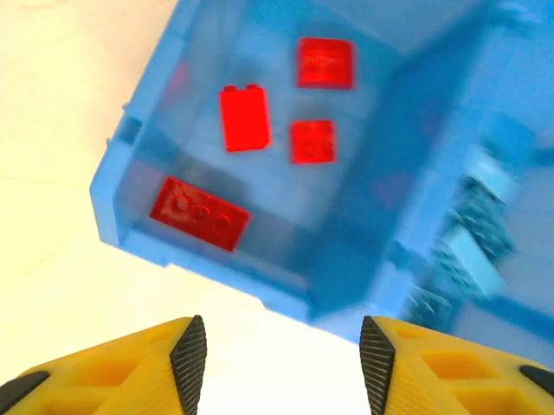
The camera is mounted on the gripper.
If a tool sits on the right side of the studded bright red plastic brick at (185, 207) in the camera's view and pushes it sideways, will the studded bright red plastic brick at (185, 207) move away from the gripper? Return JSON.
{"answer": "yes"}
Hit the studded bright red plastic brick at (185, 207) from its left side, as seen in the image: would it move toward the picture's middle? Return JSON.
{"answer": "yes"}
